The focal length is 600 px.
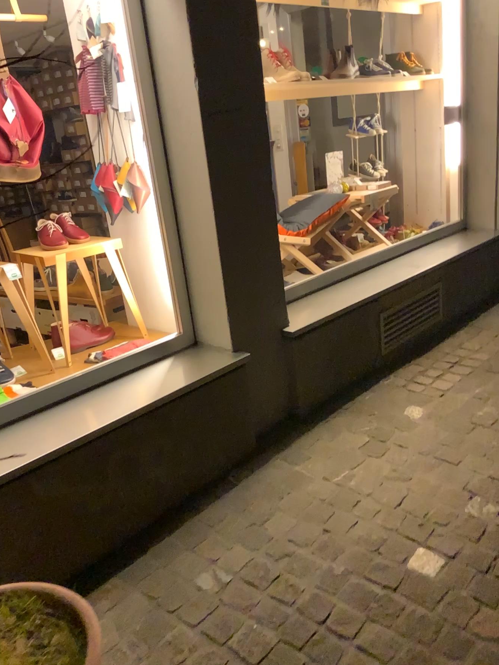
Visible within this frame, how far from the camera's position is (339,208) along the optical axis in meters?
3.49

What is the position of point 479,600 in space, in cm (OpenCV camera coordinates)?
(64, 74, 165)

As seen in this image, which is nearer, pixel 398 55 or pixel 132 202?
pixel 132 202

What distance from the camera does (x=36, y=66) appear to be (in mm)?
2353

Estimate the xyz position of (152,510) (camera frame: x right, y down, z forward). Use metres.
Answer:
(-0.35, 0.64, 2.14)

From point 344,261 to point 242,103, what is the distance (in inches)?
53.3

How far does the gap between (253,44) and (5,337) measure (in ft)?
5.11

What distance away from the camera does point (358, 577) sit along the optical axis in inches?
70.4

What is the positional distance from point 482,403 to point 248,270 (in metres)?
1.20

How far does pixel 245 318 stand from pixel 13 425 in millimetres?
971

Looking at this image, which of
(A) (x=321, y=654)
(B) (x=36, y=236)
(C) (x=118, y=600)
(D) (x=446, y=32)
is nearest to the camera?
(A) (x=321, y=654)

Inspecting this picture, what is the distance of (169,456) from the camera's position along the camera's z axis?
7.08 feet

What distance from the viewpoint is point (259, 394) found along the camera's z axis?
2.54 meters

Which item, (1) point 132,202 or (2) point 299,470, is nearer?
(2) point 299,470

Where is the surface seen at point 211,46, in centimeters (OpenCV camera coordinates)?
(-13, -101, 212)

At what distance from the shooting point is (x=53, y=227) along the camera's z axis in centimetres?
258

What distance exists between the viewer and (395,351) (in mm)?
3192

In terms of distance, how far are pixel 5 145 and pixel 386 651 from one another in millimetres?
2209

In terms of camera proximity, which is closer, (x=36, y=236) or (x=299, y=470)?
(x=299, y=470)

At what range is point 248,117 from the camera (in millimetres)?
2285

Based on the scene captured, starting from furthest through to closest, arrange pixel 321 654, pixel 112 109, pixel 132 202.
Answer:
pixel 132 202
pixel 112 109
pixel 321 654

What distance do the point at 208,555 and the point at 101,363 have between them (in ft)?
2.77

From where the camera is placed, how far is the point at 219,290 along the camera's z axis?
234 cm
